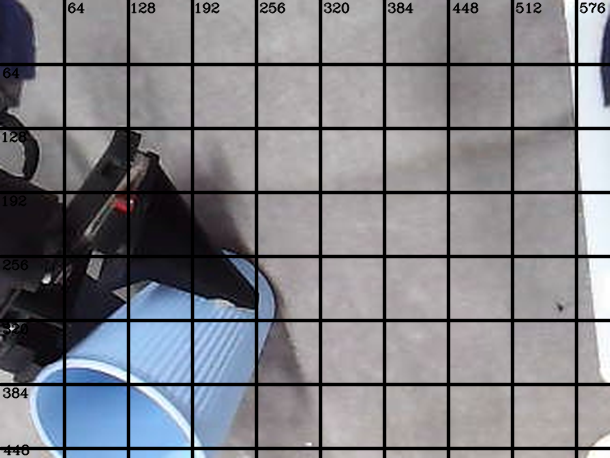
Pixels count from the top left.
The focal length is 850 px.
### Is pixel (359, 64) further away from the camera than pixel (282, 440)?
No

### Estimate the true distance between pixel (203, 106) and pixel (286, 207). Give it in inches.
2.4 inches

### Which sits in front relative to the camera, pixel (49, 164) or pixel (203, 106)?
Pixel (203, 106)

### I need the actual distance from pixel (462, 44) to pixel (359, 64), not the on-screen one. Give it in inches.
1.8 inches

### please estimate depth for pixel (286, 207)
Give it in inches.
15.8 inches

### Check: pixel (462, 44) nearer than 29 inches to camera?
Yes

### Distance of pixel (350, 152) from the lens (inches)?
14.7 inches

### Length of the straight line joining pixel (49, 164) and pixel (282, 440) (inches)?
7.8 inches

